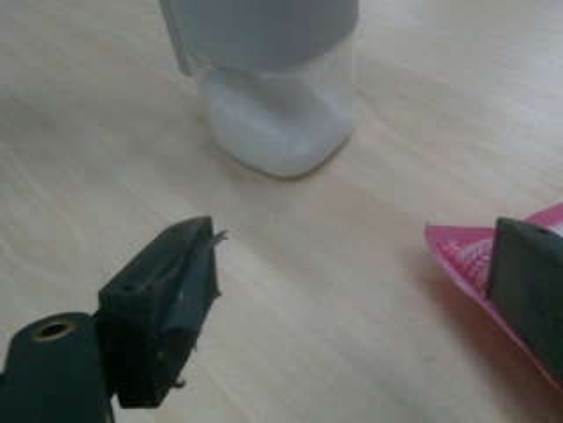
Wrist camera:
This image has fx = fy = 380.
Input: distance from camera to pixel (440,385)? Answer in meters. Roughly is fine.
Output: 0.14 meters
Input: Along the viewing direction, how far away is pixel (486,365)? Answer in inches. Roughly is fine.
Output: 6 inches
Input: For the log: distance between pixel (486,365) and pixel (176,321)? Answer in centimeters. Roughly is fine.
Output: 13 centimeters
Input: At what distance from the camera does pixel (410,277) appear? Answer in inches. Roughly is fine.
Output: 7 inches
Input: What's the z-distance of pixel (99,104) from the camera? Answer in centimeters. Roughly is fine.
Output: 29 centimeters
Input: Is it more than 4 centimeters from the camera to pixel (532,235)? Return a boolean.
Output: True
